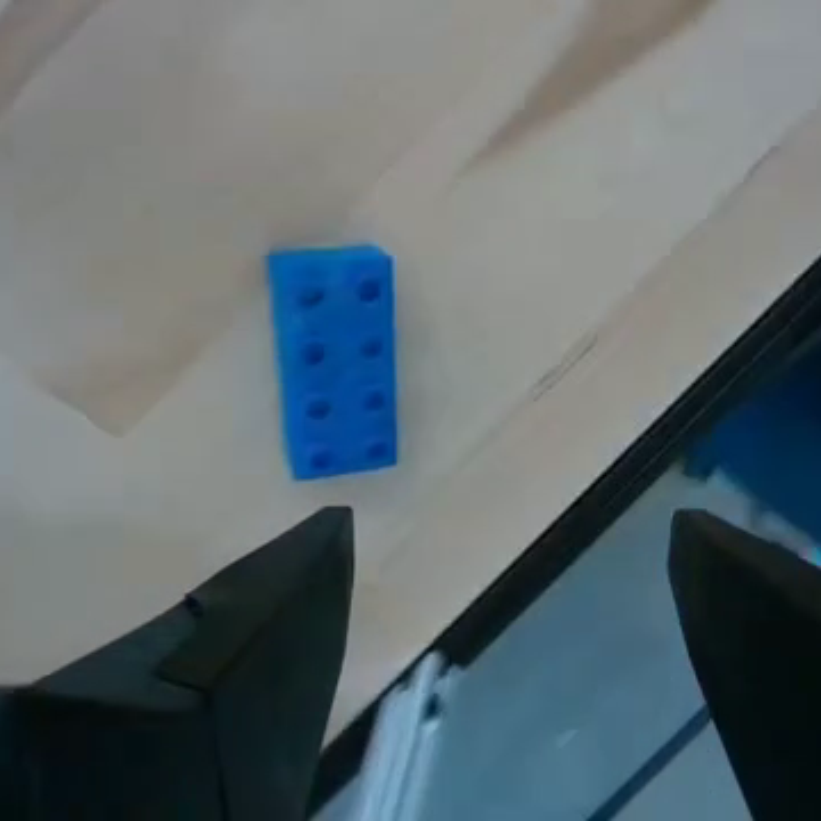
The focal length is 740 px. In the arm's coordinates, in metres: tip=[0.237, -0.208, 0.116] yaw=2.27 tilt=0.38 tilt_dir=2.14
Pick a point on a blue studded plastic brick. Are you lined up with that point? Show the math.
Blue studded plastic brick: pixel (331, 283)
Where the gripper would land: (347, 343)
Gap right in the picture: about -0.003 m
Gap up in the picture: about 0.017 m
Picture right, in the arm's axes = (cos(yaw), sin(yaw)) = (cos(2.27), sin(2.27)) = (-0.644, 0.765)
Picture up, in the arm's axes = (-sin(yaw), cos(yaw)) = (-0.765, -0.644)
Move = gap right * picture right + gap up * picture up = -0.003 * (-0.644, 0.765) + 0.017 * (-0.765, -0.644) = (-0.011, -0.013) m
Target = tip + move = (0.237, -0.208) + (-0.011, -0.013) = (0.226, -0.221) m
Distance to move = sqrt((-0.011)^2 + (-0.013)^2) = 0.017 m
Lined up (within 0.02 m)? 0.017 < 0.02, so yes
